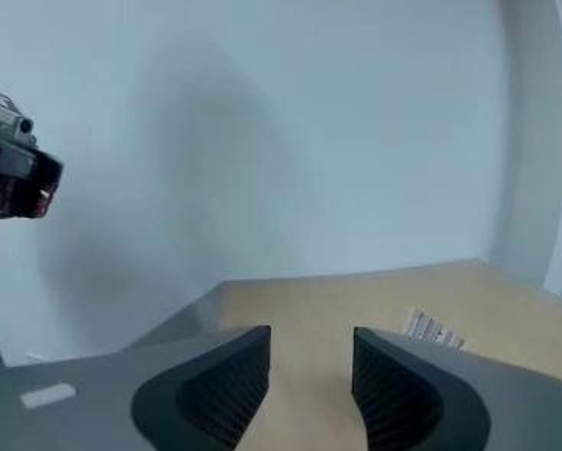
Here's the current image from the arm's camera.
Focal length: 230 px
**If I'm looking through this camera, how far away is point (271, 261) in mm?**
620 mm.

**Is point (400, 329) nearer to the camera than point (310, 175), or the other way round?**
Point (400, 329).

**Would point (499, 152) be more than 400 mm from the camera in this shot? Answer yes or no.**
Yes.

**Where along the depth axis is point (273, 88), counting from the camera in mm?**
518 mm.

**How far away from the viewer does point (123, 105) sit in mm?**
475 mm.

